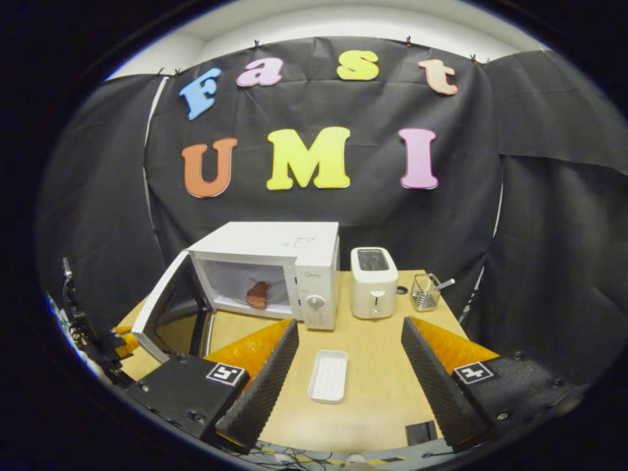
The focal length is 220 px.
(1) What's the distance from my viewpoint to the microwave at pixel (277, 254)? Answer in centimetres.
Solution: 47.4cm.
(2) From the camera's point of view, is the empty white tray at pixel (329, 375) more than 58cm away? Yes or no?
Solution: No.
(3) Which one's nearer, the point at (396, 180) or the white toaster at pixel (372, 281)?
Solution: The white toaster at pixel (372, 281).
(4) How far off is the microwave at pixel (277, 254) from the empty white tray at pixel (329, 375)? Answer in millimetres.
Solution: 331mm.
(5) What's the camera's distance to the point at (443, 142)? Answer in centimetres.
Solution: 69.0cm.
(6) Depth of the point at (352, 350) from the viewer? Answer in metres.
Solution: 0.438m.
